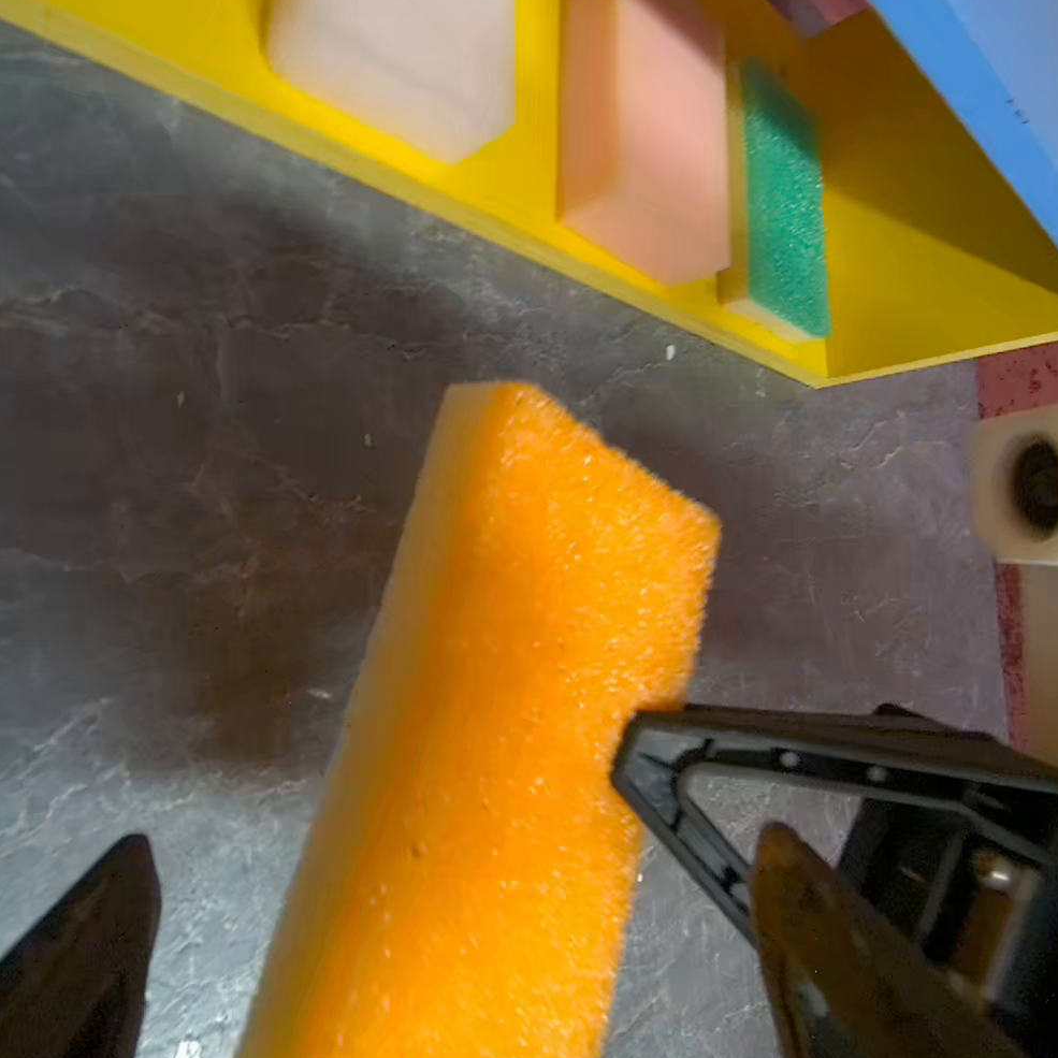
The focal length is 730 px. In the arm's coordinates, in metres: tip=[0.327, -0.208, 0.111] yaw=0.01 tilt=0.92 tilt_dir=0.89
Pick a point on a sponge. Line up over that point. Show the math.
Sponge: at (493, 764)
Going straight down, the gripper lands at: (342, 829)
Gap right in the picture ~ 0.025 m
Gap up in the picture ~ 0.007 m
Picture right, in the arm's axes = (cos(yaw), sin(yaw)) = (cos(0.01), sin(0.01)) = (1.000, 0.010)
Picture up, in the arm's axes = (-sin(yaw), cos(yaw)) = (-0.010, 1.000)
Move = gap right * picture right + gap up * picture up = 0.025 * (1.000, 0.010) + 0.007 * (-0.010, 1.000) = (0.025, 0.007) m
Goal = tip + move = (0.327, -0.208) + (0.025, 0.007) = (0.352, -0.201) m
Distance to move = sqrt(0.025**2 + 0.007**2) = 0.026 m
Already lined up (within 0.02 m)? 0.026 >= 0.02, so no
